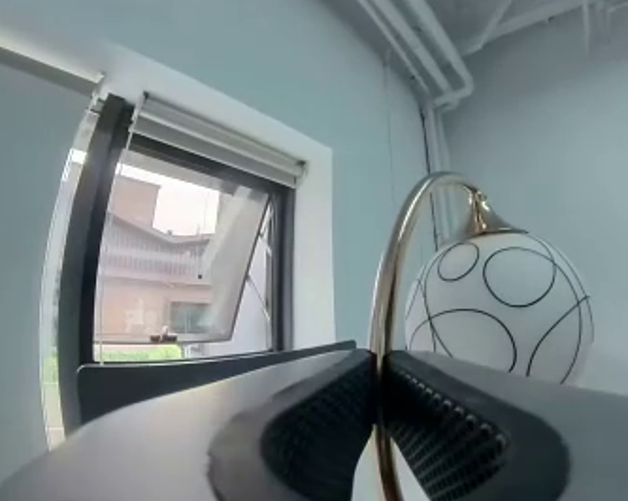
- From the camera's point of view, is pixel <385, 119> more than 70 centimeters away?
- Yes
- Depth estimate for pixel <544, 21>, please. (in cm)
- Estimated at 148.8 centimeters.
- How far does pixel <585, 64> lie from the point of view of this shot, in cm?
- Around 129.4 centimeters.
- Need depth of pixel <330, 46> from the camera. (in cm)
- I'd estimate 136.9 centimeters.
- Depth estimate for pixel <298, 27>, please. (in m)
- Estimated at 1.208 meters.
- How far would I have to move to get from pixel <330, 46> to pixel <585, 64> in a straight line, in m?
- About 2.032 meters, straight-line.
